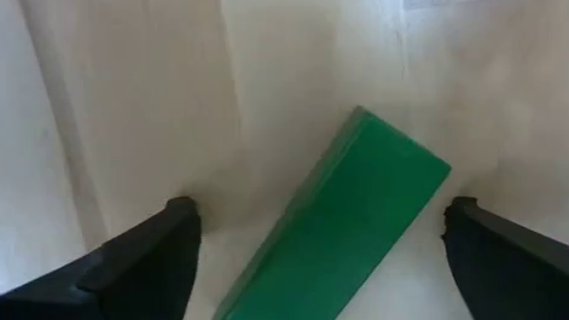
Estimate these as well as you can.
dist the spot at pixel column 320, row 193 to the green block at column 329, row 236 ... 1.1 centimeters
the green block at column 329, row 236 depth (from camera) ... 9.1 centimeters
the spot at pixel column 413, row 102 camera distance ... 9.6 centimeters
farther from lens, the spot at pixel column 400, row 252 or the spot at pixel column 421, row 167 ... the spot at pixel column 400, row 252
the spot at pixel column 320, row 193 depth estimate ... 8.9 centimeters
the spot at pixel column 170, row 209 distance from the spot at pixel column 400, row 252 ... 6.2 centimeters
